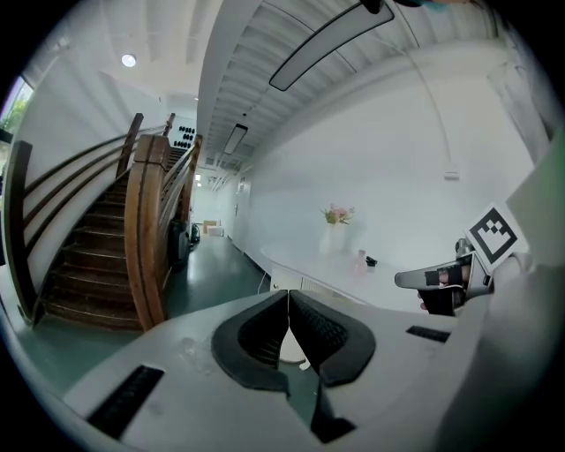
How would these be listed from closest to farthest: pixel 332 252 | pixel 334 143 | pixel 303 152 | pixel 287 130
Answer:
1. pixel 332 252
2. pixel 334 143
3. pixel 303 152
4. pixel 287 130

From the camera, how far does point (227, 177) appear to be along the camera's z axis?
13.056ft

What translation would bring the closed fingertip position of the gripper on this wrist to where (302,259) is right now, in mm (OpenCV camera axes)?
(80, 120, 553)

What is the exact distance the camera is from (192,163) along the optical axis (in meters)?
2.065

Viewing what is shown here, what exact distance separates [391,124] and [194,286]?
2.447 m

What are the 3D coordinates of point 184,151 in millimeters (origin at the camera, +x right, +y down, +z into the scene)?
(-3119, -2284, 3237)

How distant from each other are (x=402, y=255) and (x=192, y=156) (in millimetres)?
3013

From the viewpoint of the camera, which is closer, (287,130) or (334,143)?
(334,143)

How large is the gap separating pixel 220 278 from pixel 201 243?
6.722 feet

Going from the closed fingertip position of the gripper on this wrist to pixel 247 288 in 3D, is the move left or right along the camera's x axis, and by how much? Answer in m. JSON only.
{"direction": "left", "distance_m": 0.483}

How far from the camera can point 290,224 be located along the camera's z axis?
5.055ft

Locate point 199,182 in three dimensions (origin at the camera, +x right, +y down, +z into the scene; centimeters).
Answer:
(-270.0, -134.9, 367.4)

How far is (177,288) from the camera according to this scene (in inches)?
47.32

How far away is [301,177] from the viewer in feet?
4.699

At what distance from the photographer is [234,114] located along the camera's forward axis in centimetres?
177.0

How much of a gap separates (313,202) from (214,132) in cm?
270.1

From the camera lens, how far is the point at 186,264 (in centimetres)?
185.9

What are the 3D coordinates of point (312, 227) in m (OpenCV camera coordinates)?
(0.264, 0.021, 1.244)

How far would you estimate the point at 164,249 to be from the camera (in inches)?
48.05

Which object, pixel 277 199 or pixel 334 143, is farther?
pixel 277 199

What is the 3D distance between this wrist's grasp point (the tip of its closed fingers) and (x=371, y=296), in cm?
38.5

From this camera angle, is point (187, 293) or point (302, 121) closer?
point (187, 293)

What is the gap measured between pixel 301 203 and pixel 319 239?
0.452 metres

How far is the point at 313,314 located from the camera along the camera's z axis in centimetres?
7.7

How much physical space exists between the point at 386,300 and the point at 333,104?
5.546 ft

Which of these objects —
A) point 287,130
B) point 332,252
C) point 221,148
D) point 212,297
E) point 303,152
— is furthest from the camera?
point 221,148

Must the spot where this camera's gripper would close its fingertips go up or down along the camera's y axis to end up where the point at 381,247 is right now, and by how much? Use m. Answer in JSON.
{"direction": "down", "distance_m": 0.089}
